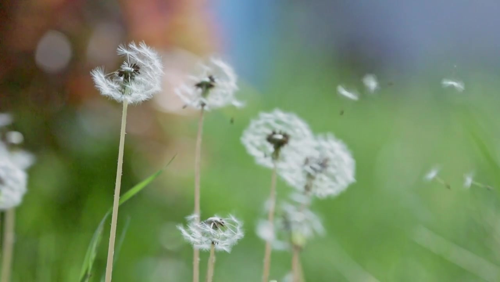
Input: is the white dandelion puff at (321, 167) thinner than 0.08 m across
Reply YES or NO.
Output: YES
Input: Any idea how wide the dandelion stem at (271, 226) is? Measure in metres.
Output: 0.003
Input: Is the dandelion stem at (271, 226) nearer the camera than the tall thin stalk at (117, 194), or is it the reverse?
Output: tall thin stalk
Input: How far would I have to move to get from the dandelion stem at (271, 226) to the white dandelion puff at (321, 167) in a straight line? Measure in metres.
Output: 0.049
